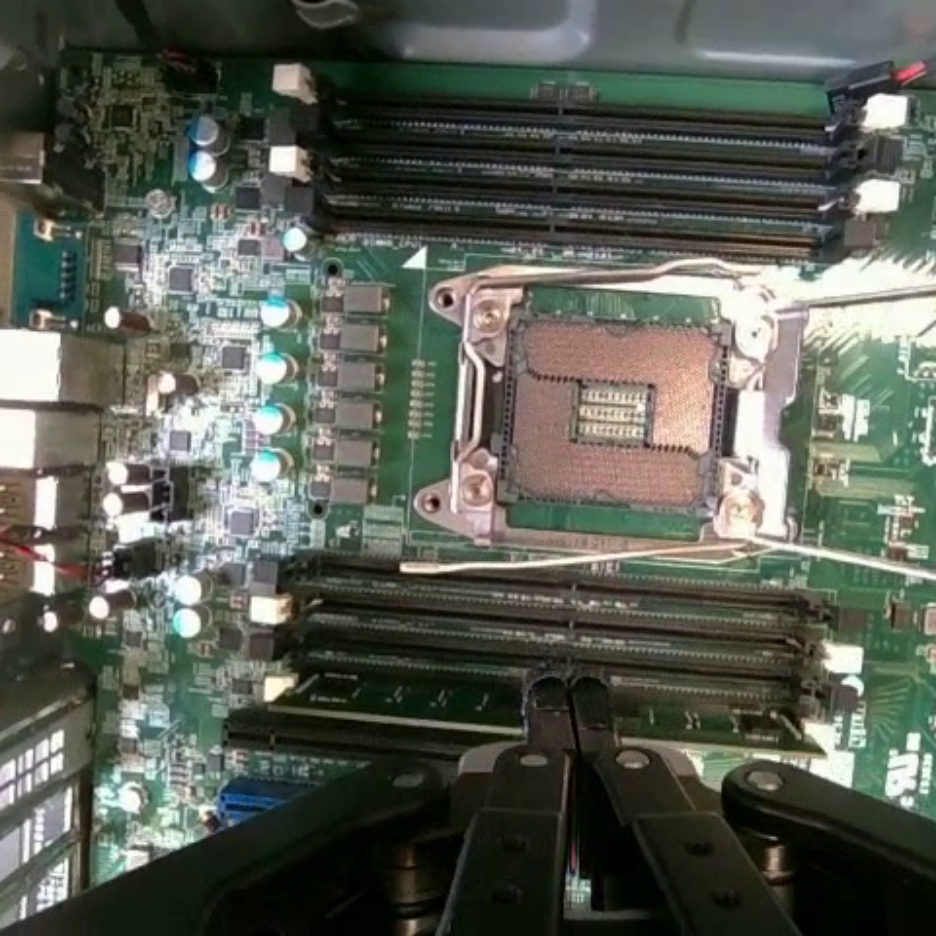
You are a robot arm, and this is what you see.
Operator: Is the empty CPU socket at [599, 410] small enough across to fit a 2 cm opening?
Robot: No
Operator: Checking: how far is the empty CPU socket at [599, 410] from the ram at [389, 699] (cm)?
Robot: 9.3 cm
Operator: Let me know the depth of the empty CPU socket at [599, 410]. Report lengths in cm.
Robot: 20.7 cm
